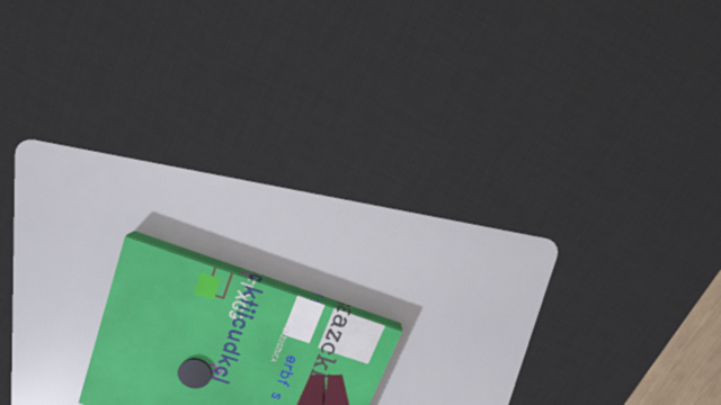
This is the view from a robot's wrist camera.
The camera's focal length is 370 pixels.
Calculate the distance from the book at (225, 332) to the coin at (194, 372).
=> 1.5 inches
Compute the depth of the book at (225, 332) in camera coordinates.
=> 10.0 inches
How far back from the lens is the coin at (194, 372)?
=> 10.1 inches
